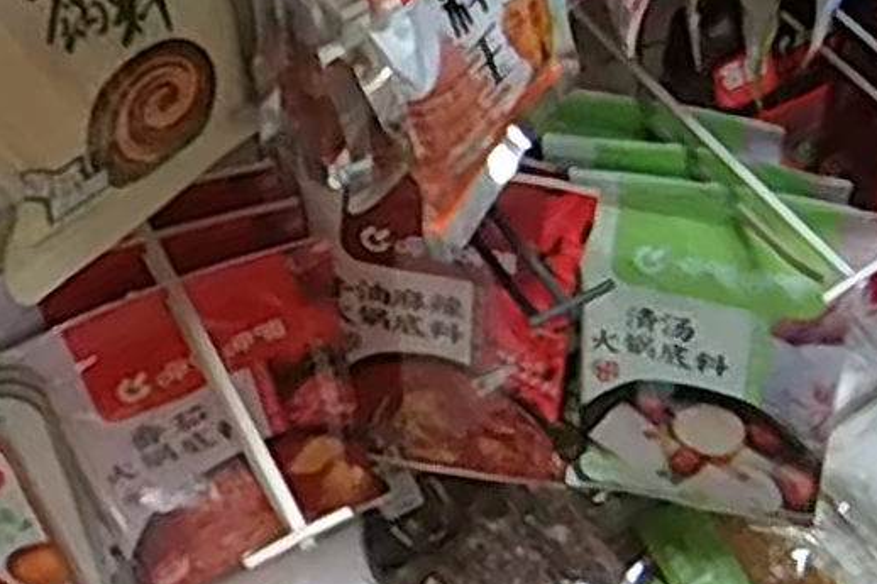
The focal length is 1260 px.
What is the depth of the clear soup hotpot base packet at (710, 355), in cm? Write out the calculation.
Endpoints: (697, 216), (697, 510)
Physical size ≈ 15.8 cm
Apparent size = 510 - 216 = 294 px
Distance from the camera = focal length · physical size / apparent size = 1260 · 15.8 / 294 = 67.7 cm
